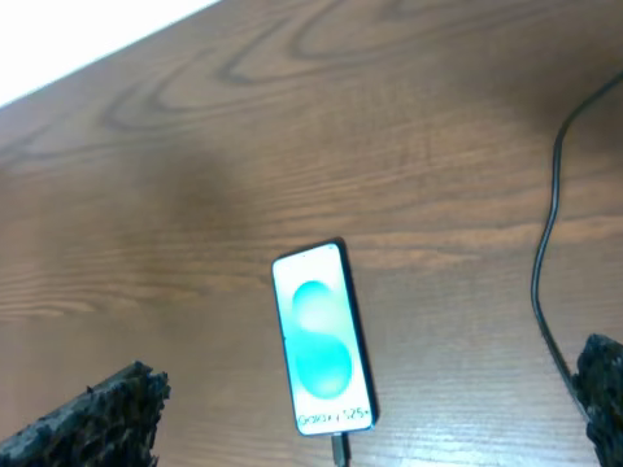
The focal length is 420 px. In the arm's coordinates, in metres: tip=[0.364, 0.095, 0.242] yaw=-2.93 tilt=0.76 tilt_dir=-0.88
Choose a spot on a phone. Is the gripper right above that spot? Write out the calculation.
Phone: pixel (326, 362)
Where the gripper would land: (484, 346)
Gap right in the picture ≈ -0.131 m
Gap up in the picture ≈ -0.016 m
Picture right, in the arm's axes = (cos(yaw), sin(yaw)) = (cos(-2.93), sin(-2.93)) = (-0.978, -0.210)
Picture up, in the arm's axes = (-sin(yaw), cos(yaw)) = (0.210, -0.978)
Move = gap right × picture right + gap up × picture up = -0.131 × (-0.978, -0.210) + (-0.016) × (0.210, -0.978) = (0.125, 0.043) m
Goal = tip + move = (0.364, 0.095) + (0.125, 0.043) = (0.489, 0.138) m
Distance to move = √(0.125² + 0.043²) = 0.132 m
Lined up (within 0.02 m)? 0.132 ≥ 0.02, so no
